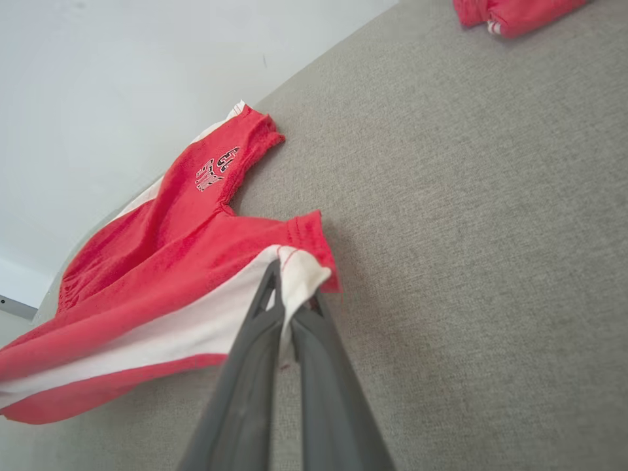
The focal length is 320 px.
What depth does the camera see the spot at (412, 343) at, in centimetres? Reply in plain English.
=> The range from the camera to the spot at (412, 343) is 15.2 cm.
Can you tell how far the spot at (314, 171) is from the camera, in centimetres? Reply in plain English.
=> Measured from the camera, the spot at (314, 171) is 25.3 cm away.
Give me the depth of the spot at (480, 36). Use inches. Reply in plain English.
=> The spot at (480, 36) lies at roughly 9.3 in from the camera.
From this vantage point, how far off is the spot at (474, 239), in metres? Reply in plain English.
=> In camera coordinates, the spot at (474, 239) has a depth of 0.160 m.
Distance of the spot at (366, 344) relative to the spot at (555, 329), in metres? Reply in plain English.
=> Straight-line distance, the spot at (555, 329) to the spot at (366, 344): 0.080 m.
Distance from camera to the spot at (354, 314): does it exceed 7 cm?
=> yes
